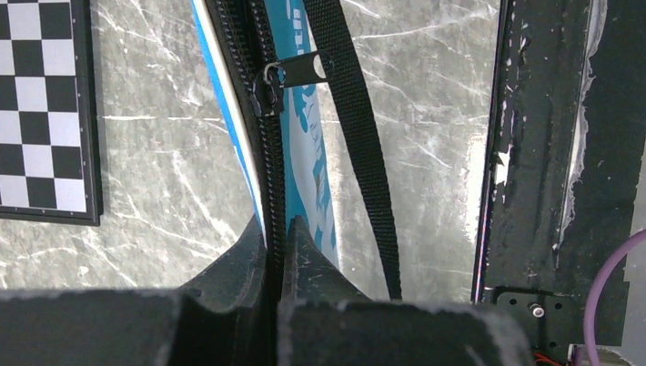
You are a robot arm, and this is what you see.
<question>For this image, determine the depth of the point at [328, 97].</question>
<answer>Roughly 0.378 m.</answer>
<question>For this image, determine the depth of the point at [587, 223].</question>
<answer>Roughly 0.370 m.</answer>
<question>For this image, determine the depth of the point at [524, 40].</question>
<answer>Roughly 0.350 m.</answer>
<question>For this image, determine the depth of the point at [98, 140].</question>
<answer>Roughly 0.412 m.</answer>
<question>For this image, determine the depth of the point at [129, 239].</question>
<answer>Roughly 0.433 m.</answer>
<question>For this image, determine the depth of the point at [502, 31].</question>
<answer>Roughly 0.351 m.</answer>
